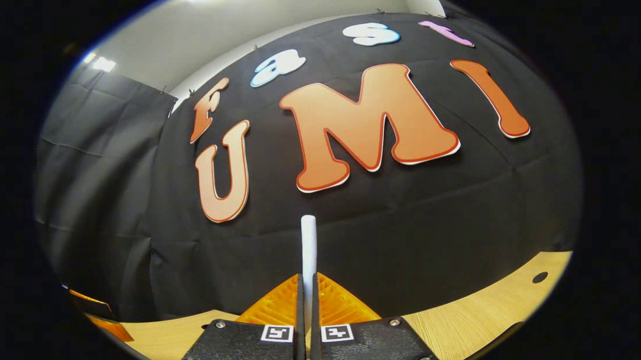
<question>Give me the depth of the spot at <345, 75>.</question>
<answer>I'd say 412 mm.</answer>
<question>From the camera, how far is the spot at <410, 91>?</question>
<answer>Roughly 338 mm from the viewpoint.</answer>
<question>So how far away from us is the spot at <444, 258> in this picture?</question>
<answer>About 268 mm from the camera.</answer>
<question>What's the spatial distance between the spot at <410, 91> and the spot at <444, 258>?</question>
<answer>My estimate is 400 mm.</answer>
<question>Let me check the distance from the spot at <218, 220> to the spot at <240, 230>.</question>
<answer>About 98 mm apart.</answer>
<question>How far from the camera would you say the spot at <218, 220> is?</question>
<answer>The spot at <218, 220> sits about 466 mm away.</answer>
